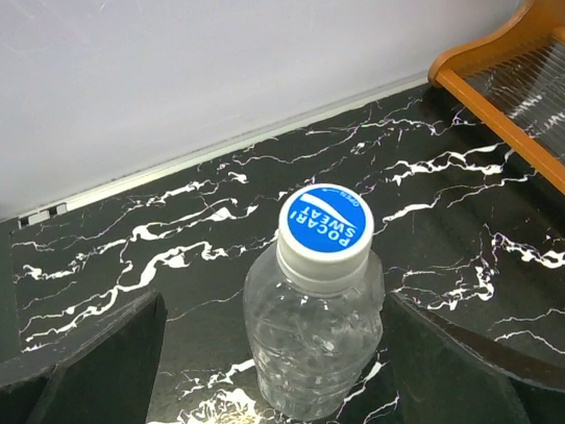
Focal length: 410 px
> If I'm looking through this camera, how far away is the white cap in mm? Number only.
124
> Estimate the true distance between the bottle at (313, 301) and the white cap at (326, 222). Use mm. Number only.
35
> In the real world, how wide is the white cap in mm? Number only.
28
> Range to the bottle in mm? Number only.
147
